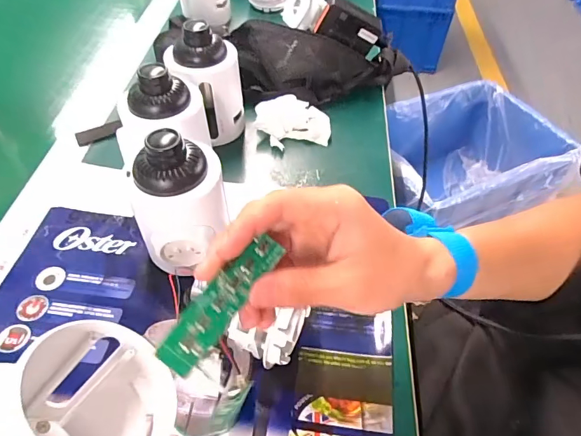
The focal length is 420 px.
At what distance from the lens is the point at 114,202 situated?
415 mm

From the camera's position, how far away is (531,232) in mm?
285

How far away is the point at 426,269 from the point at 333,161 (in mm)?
252

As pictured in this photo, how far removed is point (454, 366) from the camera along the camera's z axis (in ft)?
1.218

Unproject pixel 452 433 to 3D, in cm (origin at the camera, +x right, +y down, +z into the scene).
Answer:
(13.1, 17.5, 33.7)

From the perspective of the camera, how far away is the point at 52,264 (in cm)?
36.8

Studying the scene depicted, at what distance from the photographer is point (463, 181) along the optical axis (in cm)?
158.4

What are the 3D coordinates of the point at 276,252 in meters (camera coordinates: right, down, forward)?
(-0.008, 0.019, 0.222)

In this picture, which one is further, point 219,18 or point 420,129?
point 420,129

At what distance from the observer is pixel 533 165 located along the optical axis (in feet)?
3.836

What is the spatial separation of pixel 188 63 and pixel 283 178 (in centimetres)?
15.0

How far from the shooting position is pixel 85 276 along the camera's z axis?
0.362 metres

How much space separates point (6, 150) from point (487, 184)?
3.498ft

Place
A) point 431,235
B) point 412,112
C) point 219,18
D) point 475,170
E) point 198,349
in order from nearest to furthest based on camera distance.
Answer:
point 198,349
point 431,235
point 219,18
point 412,112
point 475,170

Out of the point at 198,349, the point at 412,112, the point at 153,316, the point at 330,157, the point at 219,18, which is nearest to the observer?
the point at 198,349

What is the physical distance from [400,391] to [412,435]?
2.9 centimetres

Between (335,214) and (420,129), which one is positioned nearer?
(335,214)

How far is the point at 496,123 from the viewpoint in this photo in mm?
1515

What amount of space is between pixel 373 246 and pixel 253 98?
34.5 cm

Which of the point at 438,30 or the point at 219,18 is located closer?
the point at 219,18

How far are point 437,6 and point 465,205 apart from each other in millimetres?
1204

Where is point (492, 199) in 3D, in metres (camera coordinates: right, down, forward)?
(0.562, -0.052, 1.157)

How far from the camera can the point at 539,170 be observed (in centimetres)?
117.2
